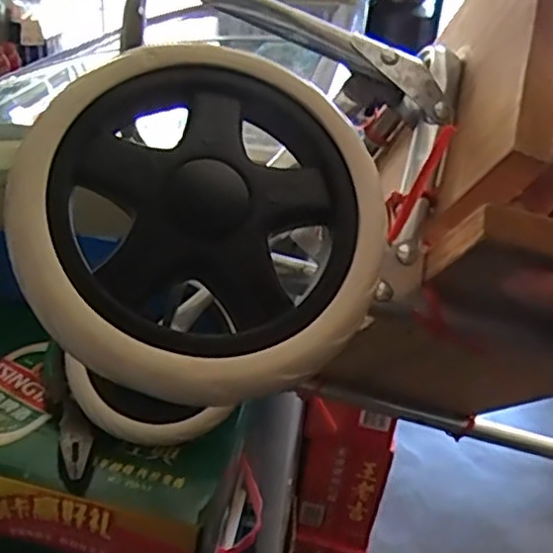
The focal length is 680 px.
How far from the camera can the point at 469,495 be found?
1419 millimetres

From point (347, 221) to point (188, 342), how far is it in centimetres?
8.2

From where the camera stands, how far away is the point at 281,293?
256 millimetres

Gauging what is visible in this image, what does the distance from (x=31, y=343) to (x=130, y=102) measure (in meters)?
0.409

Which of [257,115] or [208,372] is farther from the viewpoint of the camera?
[257,115]

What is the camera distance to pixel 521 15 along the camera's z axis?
319mm

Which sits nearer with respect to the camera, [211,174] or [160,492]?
[211,174]

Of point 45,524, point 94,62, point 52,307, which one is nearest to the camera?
point 52,307

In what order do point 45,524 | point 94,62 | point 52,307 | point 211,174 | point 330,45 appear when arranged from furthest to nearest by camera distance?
point 94,62, point 45,524, point 330,45, point 211,174, point 52,307

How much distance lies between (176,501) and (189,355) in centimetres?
28.7

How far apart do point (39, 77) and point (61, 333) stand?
91.7 cm

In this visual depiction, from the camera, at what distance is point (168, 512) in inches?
18.92

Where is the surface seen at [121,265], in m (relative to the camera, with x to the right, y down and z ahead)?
(-0.058, -0.004, 0.247)

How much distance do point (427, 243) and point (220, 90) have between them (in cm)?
12.9

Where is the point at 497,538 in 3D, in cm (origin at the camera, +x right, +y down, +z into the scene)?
(42.2, 50.9, 137.9)

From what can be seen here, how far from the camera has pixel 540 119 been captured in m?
0.285

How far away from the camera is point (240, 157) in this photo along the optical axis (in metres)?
0.267

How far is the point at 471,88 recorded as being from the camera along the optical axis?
13.77 inches

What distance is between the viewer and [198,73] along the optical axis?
10.89 inches

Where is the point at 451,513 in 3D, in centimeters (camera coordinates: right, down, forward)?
(34.0, 46.9, 139.3)

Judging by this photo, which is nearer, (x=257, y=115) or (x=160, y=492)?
(x=257, y=115)

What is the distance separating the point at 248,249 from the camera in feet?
0.842

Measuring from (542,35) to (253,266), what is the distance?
0.160 m
